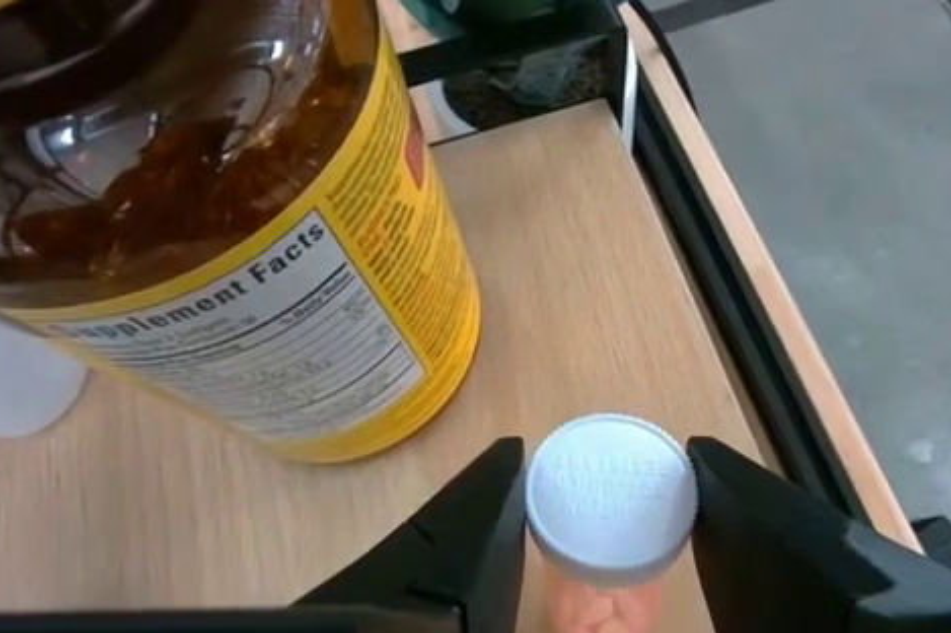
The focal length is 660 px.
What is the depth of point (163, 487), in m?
0.171
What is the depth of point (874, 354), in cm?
120.3
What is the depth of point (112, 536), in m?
0.167
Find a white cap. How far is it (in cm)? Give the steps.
Location: (611, 475)
Edges: (611, 414), (611, 585)
Apparent size = 585 - 414 = 171 px
Actual size ~ 2.6 cm
Depth = focal length * actual size / apparent size = 660 * 2.6 / 171 = 10.0 cm
